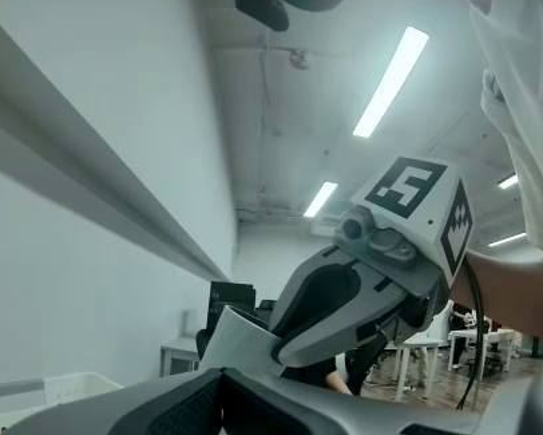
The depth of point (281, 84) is 237.5 centimeters.
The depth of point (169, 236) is 119.5 centimeters.
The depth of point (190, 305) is 168.2 centimeters.
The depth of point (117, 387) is 15.8 centimeters.
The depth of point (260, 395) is 5.9 centimeters.
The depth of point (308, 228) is 583.5 centimeters.
